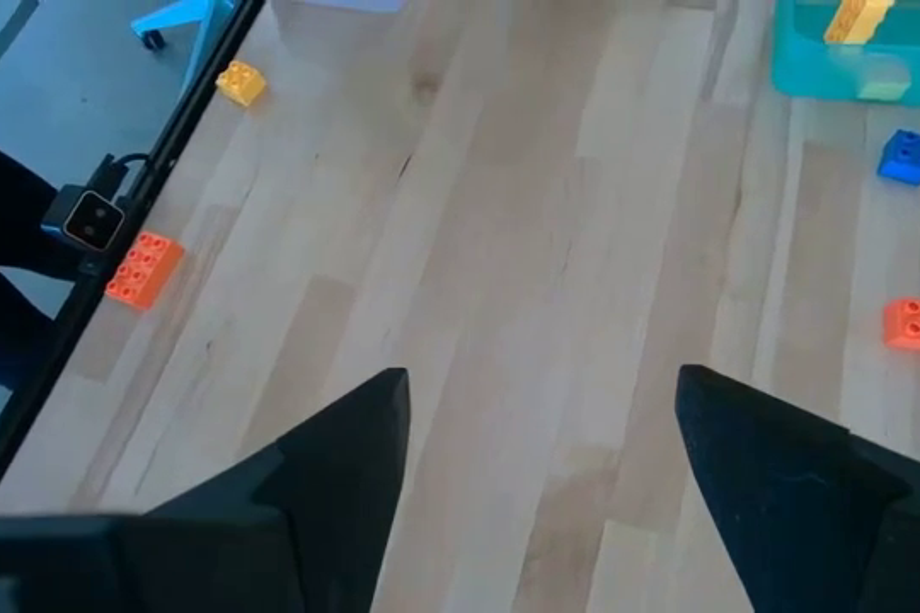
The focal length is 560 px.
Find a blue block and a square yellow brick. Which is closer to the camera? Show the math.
Blue block: pixel (910, 154), depth ≈ 43.4 cm
Square yellow brick: pixel (241, 82), depth ≈ 54.3 cm
Compare the depths: 43.4 < 54.3
Closer to the camera: blue block
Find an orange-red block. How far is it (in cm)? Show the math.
Location: (914, 317)
Edges: (917, 298), (917, 349)
Size in the image = 349 - 298 = 51 px
Actual size ≈ 3.7 cm
Distance = focal length × actual size / size in the image = 560 × 3.7 / 51 = 40.6 cm
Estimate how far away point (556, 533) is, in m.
0.388
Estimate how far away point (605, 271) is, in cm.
45.3
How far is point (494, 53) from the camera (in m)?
0.546
